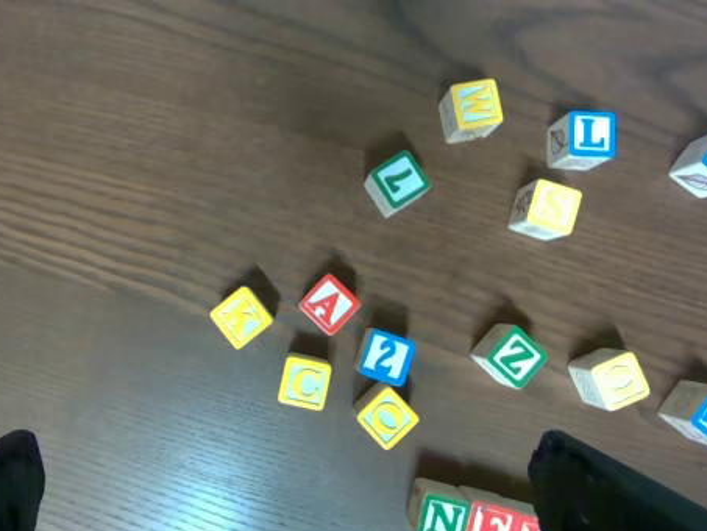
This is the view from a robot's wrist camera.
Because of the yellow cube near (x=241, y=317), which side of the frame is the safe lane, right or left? Right
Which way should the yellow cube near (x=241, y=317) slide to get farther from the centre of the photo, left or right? Left
